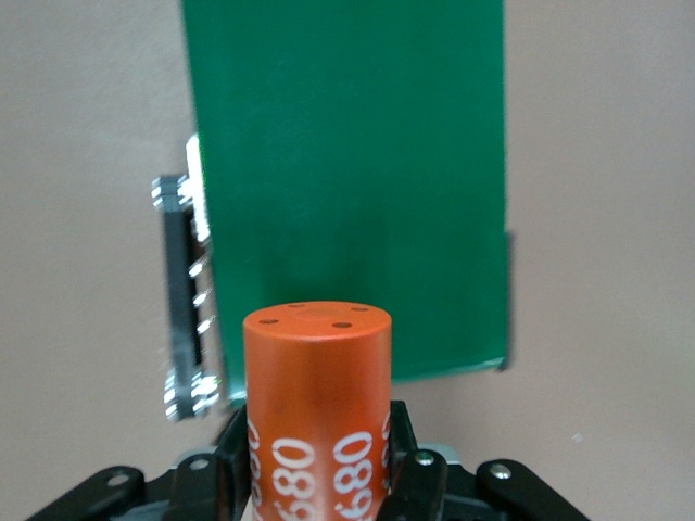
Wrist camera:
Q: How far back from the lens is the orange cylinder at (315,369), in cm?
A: Approximately 10.6 cm
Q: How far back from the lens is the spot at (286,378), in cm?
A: Approximately 10.7 cm
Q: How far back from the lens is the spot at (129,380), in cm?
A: Approximately 26.1 cm
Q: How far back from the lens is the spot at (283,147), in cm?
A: Approximately 19.1 cm
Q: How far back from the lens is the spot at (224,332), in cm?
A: Approximately 19.8 cm
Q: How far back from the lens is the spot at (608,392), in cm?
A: Approximately 32.5 cm
